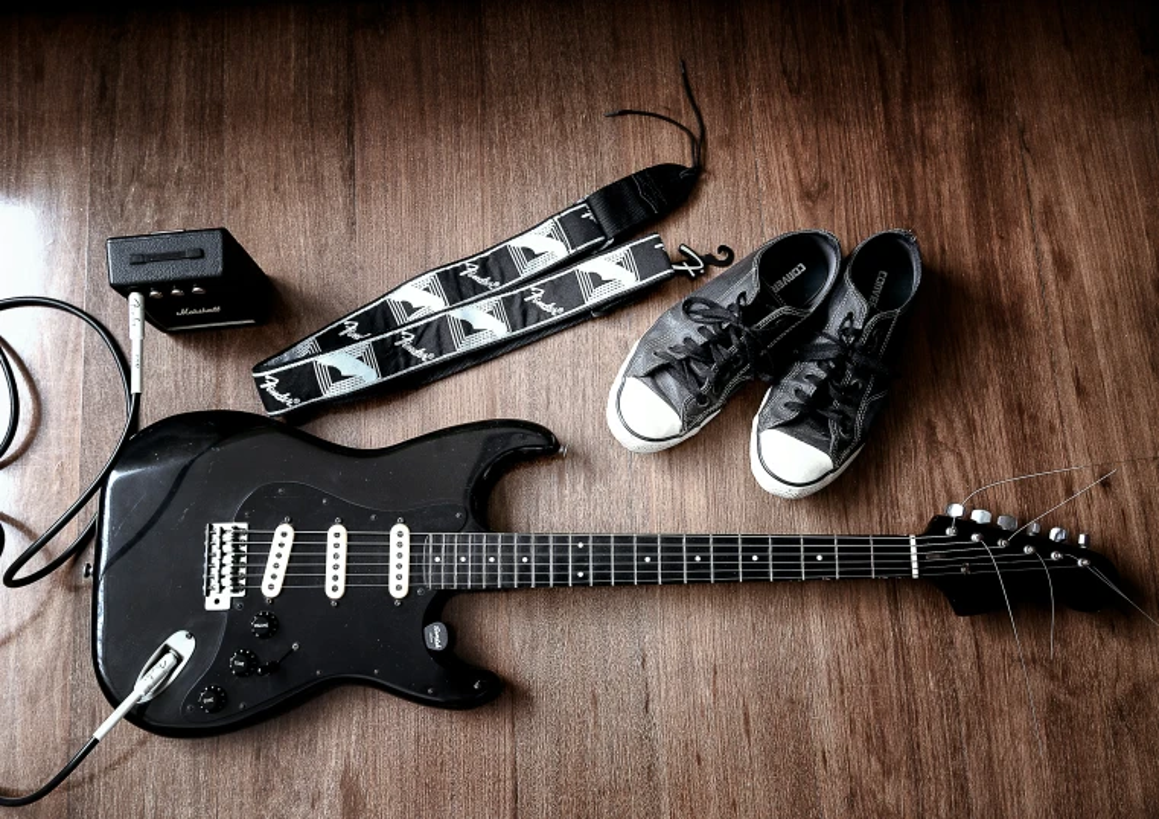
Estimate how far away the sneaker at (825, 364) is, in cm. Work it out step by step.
Edges: (911, 231), (777, 497)
Real size parallel to the image plane ≈ 42.6 cm
Size in pixels = sqrt((911 - 777)^2 + (497 - 231)^2) = 298 px
Focal length ≈ 780 px
Depth = focal length * real size / size in pixels = 780 * 42.6 / 298 = 111.5 cm
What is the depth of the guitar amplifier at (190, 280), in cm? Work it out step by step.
Edges: (112, 288), (264, 273)
Real size parallel to the image plane ≈ 19.7 cm
Size in pixels = sqrt((264 - 112)^2 + (288 - 273)^2) = 153 px
Depth = focal length * real size / size in pixels = 780 * 19.7 / 153 = 100.4 cm
